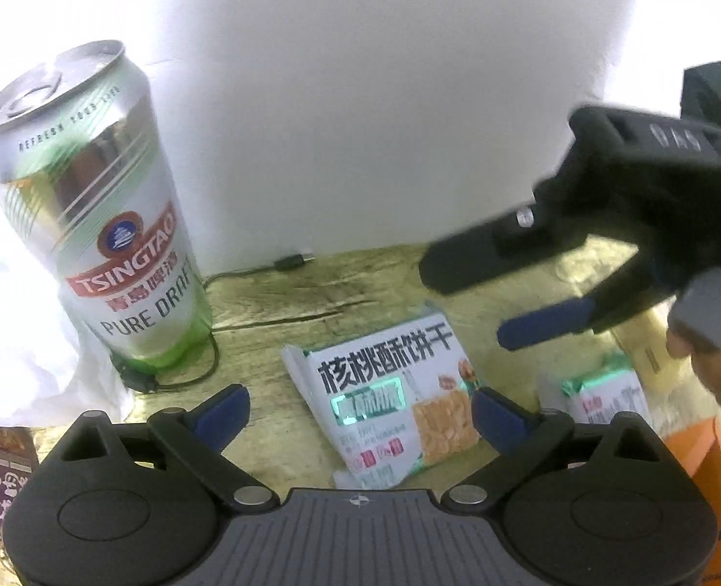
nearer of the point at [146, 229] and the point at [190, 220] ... The point at [146, 229]
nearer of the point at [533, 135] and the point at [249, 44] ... The point at [249, 44]
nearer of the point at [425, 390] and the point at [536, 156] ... The point at [425, 390]
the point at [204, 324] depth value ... 0.188m
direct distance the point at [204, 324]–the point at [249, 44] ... 0.143m
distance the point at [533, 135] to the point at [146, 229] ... 0.217m
